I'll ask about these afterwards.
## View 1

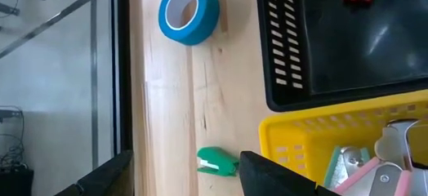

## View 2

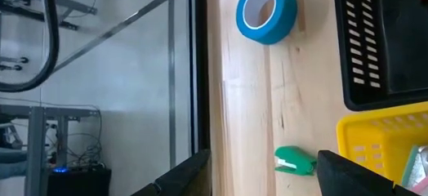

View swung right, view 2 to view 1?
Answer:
Yes.
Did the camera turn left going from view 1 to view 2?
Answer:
Yes.
